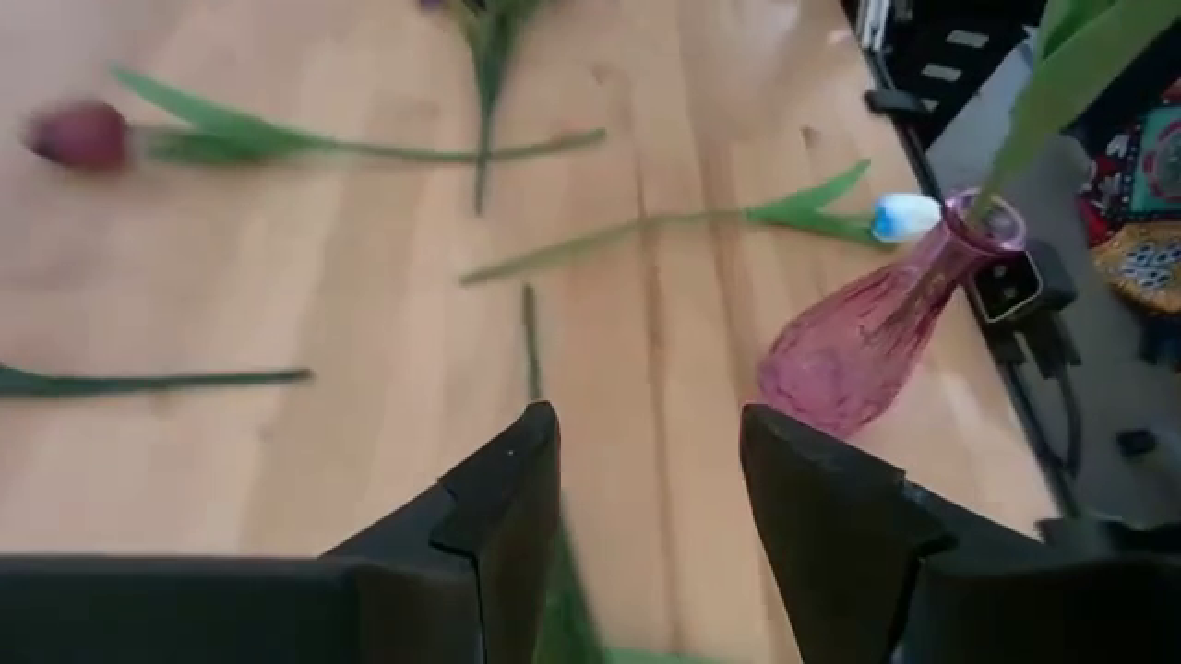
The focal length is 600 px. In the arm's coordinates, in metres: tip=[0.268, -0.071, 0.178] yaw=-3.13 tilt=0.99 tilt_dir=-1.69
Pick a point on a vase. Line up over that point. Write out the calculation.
Vase: pixel (842, 356)
Where the gripper would land: (537, 631)
Error right in the image ≈ 0.136 m
Error up in the image ≈ 0.115 m
Image right, in the arm's axes = (cos(yaw), sin(yaw)) = (cos(-3.13), sin(-3.13)) = (-1.000, -0.012)
Image up, in the arm's axes = (-sin(yaw), cos(yaw)) = (0.012, -1.000)
Move = error right × image right + error up × image up = 0.136 × (-1.000, -0.012) + 0.115 × (0.012, -1.000) = (-0.135, -0.117) m
New position = tip + move = (0.268, -0.071) + (-0.135, -0.117) = (0.133, -0.188) m
Length of the move = √((-0.135)² + (-0.117)²) = 0.179 m
Lined up before the move (within 0.02 m)? 0.179 ≥ 0.02, so no
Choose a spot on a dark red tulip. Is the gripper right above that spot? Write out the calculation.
Dark red tulip: pixel (80, 131)
Where the gripper would land: (537, 631)
Error right in the image ≈ -0.265 m
Error up in the image ≈ 0.230 m
Image right, in the arm's axes = (cos(yaw), sin(yaw)) = (cos(-3.13), sin(-3.13)) = (-1.000, -0.012)
Image up, in the arm's axes = (-sin(yaw), cos(yaw)) = (0.012, -1.000)
Move = error right × image right + error up × image up = -0.265 × (-1.000, -0.012) + 0.230 × (0.012, -1.000) = (0.268, -0.227) m
New position = tip + move = (0.268, -0.071) + (0.268, -0.227) = (0.536, -0.298) m
Length of the move = √(0.268² + (-0.227)²) = 0.351 m
Lined up (within 0.02 m)? 0.351 ≥ 0.02, so no
